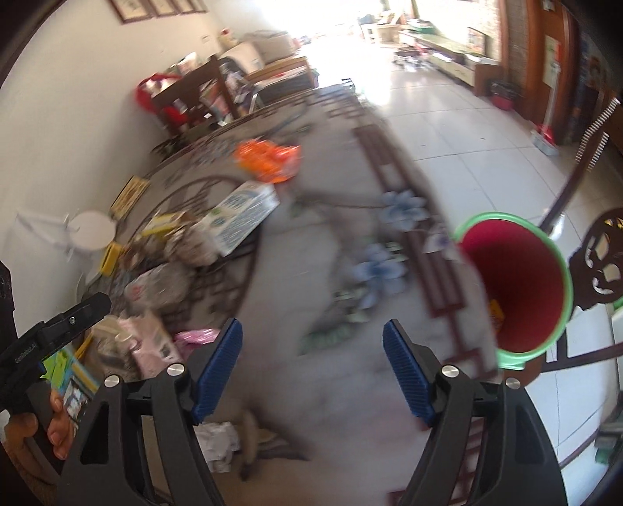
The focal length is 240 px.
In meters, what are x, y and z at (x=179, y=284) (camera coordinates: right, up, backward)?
(-0.194, -0.032, -0.310)

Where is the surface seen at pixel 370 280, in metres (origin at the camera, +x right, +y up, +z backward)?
(0.064, -0.020, -0.254)

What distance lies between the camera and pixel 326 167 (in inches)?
14.12

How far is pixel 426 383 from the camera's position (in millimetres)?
70

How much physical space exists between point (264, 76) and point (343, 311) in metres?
2.17

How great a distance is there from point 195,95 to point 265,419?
3.839ft

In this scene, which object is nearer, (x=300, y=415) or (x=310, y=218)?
(x=300, y=415)

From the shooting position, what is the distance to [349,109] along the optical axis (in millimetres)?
434

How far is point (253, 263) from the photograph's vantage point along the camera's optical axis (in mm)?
314

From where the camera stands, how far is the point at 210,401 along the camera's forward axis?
0.07 meters

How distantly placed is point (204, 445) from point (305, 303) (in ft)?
0.65

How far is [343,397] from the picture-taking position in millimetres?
206

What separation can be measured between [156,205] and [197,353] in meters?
0.57

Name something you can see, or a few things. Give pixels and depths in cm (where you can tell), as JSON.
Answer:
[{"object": "tiled floor", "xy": [467, 129], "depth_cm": 130.9}, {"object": "orange bag", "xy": [269, 158], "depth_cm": 35.3}, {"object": "dark wooden table", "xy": [311, 259], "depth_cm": 28.9}, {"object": "carved wooden chair", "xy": [600, 257]}]

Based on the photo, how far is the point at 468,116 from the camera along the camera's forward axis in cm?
137.3

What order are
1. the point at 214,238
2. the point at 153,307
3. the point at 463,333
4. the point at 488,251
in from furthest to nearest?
1. the point at 488,251
2. the point at 153,307
3. the point at 214,238
4. the point at 463,333

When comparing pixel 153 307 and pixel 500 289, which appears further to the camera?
pixel 500 289

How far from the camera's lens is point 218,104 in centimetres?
88.2
